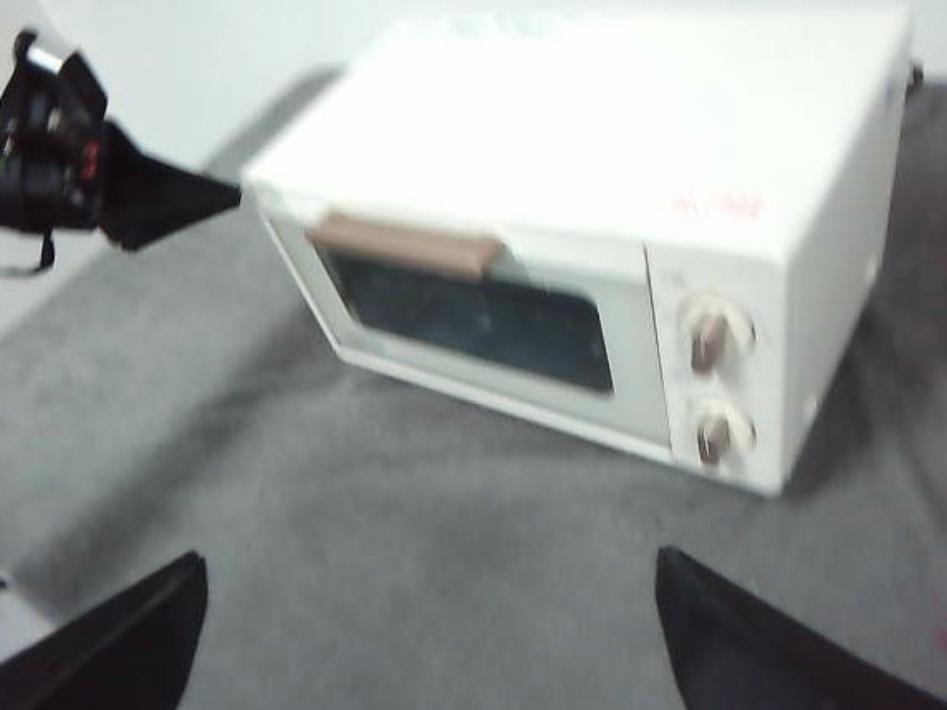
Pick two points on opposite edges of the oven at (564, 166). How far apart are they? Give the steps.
Real span ≈ 40.2 cm
Opposite edges: (327, 91), (879, 266)
Span in pixels = √((879 − 327)² + (266 − 91)²) = 579 px
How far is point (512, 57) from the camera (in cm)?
51.1
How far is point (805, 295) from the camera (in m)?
0.35
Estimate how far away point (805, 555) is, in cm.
43.5
